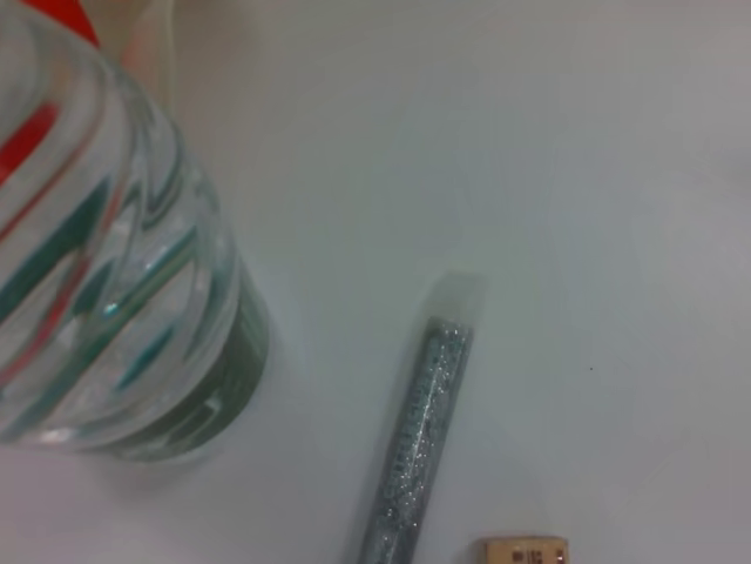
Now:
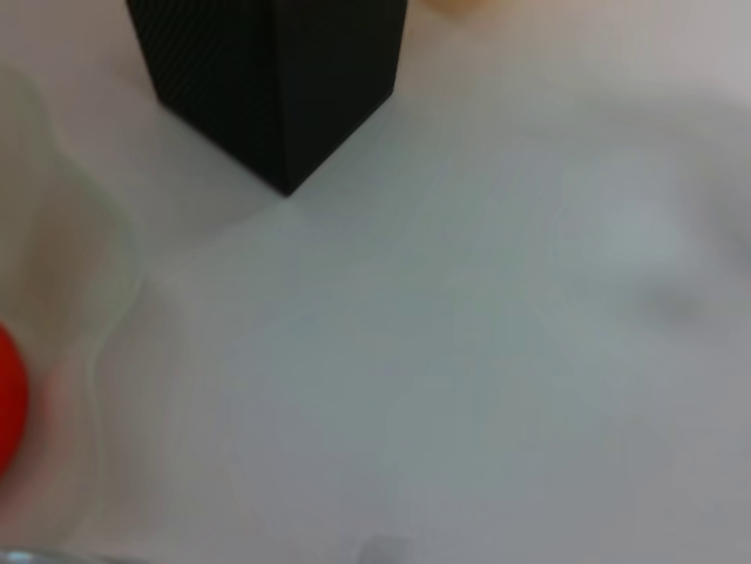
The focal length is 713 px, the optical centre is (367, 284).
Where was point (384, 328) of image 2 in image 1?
[487, 66]
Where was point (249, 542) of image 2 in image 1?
[320, 258]
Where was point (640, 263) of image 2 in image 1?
out of view
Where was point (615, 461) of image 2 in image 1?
[733, 230]
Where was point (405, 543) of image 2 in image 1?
[485, 281]
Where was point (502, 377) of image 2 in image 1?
[615, 131]
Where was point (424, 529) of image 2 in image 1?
[507, 270]
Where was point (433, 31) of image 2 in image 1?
out of view
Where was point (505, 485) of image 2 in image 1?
[603, 239]
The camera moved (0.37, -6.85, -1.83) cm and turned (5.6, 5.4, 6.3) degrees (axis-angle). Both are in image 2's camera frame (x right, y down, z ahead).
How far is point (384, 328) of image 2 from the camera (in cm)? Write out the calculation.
Same point in image 1: (487, 66)
Lens distortion: small
With the camera's turn undone = (487, 66) rotated by (-5.6, -5.4, -6.3) degrees = (397, 134)
Shift in y = 134 - 328 = -194 px
Pixels from centre = 134 - 284 = -150 px
Depth = (focal length × move down - pixels from centre × move ahead) / shift = (713 × (-6.85) - (-150) × (-1.83)) / (-194) = (-4884.05 - 274.5) / (-194) = -5158.55 / (-194) = 26.6 cm
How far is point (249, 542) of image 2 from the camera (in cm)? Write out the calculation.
Same point in image 1: (320, 258)
Lens distortion: small
With the camera's turn undone = (320, 258) rotated by (-5.6, -5.4, -6.3) degrees = (253, 337)
Shift in y = 337 - 542 = -205 px
Pixels from centre = 337 - 284 = 53 px
Depth = (focal length × move down - pixels from centre × move ahead) / shift = (713 × (-6.85) - 53 × (-1.83)) / (-205) = (-4884.05 - (-96.99)) / (-205) = -4787.06 / (-205) = 23.4 cm
